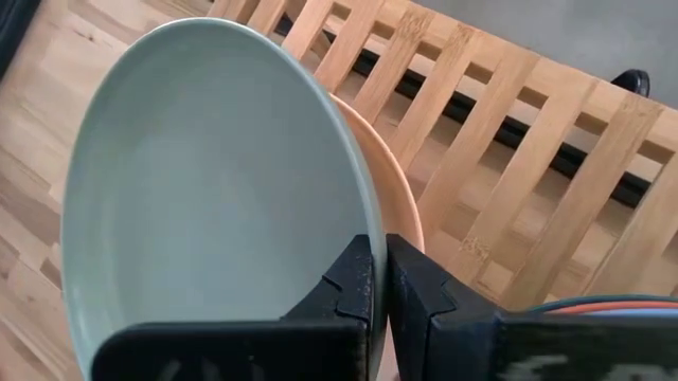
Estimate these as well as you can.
Which is at a greater distance from the camera, the surface at (83,96) or the pale green plate at (212,181)?
=> the surface at (83,96)
Which is at a greater distance from the camera, the surface at (372,253) or the surface at (28,180)?
=> the surface at (28,180)
Which is at a greater distance from the camera, the surface at (215,164) or the surface at (346,202)?
=> the surface at (215,164)
What is the distance between the camera and the surface at (386,58), in mm?
=> 177 mm
Is the gap between the camera and the surface at (569,116) smaller than 70 mm? Answer yes or no.
=> no
Not the pixel distance, the real one: how far is the surface at (83,96) from the pale green plate at (212,181), in mm?
=> 422 mm
Can you estimate how far the surface at (386,58) is from the surface at (372,253), in mm?
=> 123 mm
